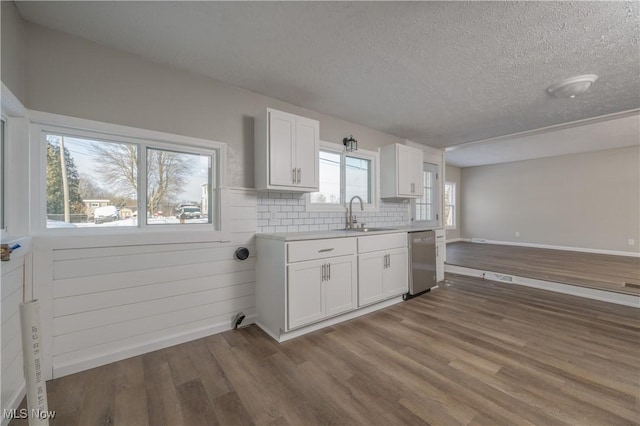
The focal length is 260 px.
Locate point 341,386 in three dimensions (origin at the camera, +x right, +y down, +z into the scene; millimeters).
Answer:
(149, 1201, 1796)

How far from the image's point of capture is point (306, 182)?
2.92m

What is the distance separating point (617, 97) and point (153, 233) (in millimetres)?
5182

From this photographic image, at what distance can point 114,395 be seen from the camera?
1718 millimetres

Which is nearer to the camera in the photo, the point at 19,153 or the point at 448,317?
the point at 19,153

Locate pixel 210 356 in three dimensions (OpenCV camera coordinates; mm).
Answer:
(-918, 1203, 2176)

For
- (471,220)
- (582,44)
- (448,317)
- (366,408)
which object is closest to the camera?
(366,408)

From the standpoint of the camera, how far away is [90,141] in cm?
211

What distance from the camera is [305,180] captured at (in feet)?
9.54

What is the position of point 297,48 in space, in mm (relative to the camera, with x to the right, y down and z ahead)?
(-186, -1362, 2148)

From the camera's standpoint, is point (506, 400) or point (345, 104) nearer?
point (506, 400)

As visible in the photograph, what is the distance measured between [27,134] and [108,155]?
461 mm

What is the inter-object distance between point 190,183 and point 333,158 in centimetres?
191

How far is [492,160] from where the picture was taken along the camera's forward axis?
8031 millimetres

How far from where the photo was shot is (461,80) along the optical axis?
8.68 feet

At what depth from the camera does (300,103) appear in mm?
3152

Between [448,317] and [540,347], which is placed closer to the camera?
[540,347]

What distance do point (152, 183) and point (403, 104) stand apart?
291 centimetres

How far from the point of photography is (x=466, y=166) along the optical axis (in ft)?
30.1

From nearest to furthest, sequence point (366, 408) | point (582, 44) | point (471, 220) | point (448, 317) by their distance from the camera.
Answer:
point (366, 408)
point (582, 44)
point (448, 317)
point (471, 220)

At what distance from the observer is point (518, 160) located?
8039 millimetres

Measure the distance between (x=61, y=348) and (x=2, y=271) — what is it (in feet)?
2.70

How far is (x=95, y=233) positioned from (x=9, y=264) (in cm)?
53
